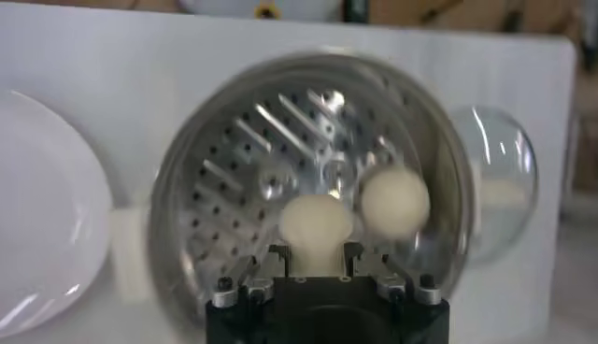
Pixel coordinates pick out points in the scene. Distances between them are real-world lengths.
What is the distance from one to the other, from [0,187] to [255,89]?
0.34 meters

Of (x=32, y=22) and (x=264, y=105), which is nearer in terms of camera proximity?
(x=264, y=105)

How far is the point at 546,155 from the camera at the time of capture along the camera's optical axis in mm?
580

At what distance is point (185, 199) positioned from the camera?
299 mm

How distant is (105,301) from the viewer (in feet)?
1.38

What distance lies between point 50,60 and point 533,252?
0.84 metres

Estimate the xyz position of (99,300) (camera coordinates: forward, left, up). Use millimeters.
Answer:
(418, 277, -170)

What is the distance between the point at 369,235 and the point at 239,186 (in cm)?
15.5

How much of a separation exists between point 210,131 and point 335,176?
0.13 m

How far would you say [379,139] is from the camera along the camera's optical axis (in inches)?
13.34

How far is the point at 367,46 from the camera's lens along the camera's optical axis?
1.572ft

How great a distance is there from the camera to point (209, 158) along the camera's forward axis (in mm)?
296

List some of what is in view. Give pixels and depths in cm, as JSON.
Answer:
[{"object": "shiny perforated steamer", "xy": [234, 168], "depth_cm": 30.4}]

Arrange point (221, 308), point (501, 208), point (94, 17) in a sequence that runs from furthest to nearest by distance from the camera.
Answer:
point (501, 208) > point (94, 17) > point (221, 308)

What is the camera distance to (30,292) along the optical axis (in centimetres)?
38.5

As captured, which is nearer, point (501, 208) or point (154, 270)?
point (154, 270)

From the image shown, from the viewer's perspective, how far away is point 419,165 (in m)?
0.34

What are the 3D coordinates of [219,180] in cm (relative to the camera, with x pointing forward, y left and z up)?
(30.3, 8.1, -0.5)
